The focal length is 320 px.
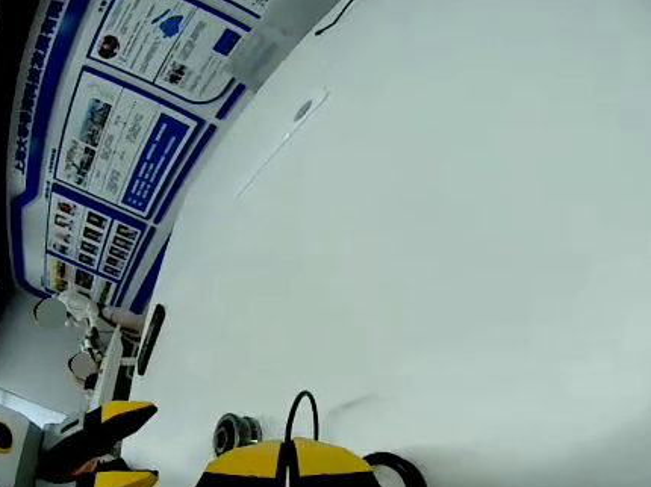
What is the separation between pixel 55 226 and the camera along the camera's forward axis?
228.9 cm

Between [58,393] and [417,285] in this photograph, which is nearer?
[417,285]

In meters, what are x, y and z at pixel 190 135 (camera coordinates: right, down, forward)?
(-0.926, -0.798, 2.047)

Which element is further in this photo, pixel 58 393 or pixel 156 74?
pixel 58 393

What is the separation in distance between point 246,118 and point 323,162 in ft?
2.082

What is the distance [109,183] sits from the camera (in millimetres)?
2147

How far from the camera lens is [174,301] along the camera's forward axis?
555 millimetres

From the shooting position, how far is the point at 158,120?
75.10 inches

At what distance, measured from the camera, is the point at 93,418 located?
167mm

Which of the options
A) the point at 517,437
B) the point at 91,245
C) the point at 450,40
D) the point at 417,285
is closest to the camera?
the point at 517,437

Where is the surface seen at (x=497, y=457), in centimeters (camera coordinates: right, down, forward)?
(6.5, 7.2, 8.4)

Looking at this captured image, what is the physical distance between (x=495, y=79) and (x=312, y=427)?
0.245 m

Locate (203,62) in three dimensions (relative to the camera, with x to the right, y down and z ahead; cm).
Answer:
(-71.7, -118.1, 170.3)

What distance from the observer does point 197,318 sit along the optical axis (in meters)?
0.404

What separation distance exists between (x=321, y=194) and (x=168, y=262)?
663 mm

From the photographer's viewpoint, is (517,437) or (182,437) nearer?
(517,437)

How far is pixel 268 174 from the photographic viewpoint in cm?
42.7

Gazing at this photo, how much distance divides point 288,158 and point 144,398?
1.639 ft

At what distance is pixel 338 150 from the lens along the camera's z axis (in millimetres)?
296

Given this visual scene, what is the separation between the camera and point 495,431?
0.090 metres

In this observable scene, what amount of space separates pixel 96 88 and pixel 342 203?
7.614 ft

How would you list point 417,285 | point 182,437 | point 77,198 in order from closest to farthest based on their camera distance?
point 417,285, point 182,437, point 77,198

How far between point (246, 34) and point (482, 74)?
1949 millimetres
